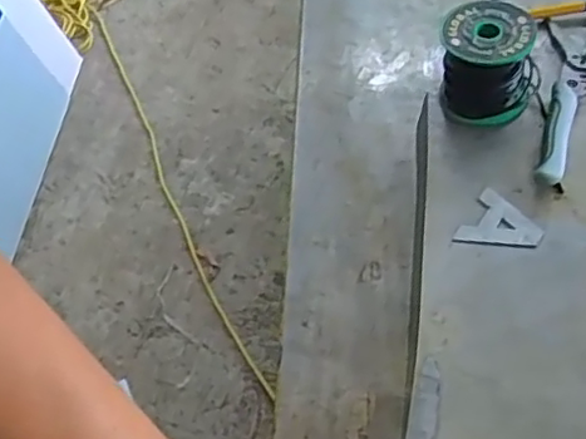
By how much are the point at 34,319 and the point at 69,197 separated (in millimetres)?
1374

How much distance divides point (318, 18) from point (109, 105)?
1.21 meters

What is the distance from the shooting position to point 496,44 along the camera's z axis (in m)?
0.54

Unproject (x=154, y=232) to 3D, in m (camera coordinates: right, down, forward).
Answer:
(-0.287, 0.028, 1.582)

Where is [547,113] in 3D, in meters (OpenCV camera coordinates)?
(0.200, -0.083, 0.574)

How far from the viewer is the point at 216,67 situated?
188.8 centimetres

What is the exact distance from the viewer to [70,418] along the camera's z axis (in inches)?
13.64

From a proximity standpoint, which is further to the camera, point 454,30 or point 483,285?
point 454,30

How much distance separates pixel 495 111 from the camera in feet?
1.87

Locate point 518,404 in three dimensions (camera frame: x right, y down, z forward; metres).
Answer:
(0.136, 0.111, 0.440)

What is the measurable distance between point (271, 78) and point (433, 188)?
128.8 cm

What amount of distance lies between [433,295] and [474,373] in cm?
6.0

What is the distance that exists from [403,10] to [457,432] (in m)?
0.41

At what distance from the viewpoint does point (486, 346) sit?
462mm

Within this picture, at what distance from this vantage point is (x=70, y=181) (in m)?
1.69

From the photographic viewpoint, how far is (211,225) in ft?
5.14

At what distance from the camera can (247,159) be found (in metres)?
1.65

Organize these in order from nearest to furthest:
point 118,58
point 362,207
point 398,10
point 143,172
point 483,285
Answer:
point 483,285 → point 362,207 → point 398,10 → point 143,172 → point 118,58

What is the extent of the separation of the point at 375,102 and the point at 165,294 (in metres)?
0.94

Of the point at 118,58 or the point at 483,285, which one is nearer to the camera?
the point at 483,285

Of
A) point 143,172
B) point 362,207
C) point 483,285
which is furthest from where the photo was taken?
point 143,172

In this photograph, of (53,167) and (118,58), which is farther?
(118,58)

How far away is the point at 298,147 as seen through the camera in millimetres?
593
